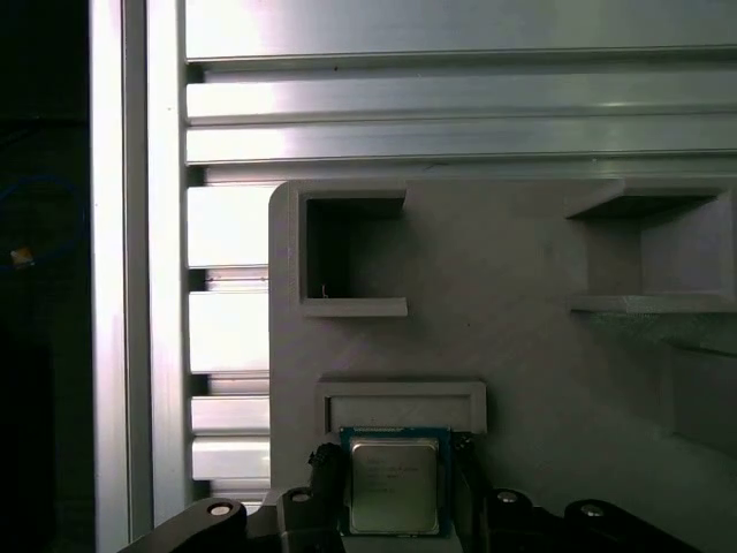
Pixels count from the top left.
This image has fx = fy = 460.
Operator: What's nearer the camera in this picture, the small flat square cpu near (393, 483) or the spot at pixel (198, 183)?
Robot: The small flat square cpu near (393, 483) is the nearer one.
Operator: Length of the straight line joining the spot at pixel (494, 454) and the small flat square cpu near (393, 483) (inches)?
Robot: Best guess: 1.6 in.
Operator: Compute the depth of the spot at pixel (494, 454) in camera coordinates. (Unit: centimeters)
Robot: 16.5 cm.
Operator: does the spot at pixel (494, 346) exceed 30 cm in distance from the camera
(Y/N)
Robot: N
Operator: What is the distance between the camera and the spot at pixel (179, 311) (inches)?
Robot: Depth: 6.8 in.
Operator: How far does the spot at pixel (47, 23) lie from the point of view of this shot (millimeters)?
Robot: Close to 1042 mm.
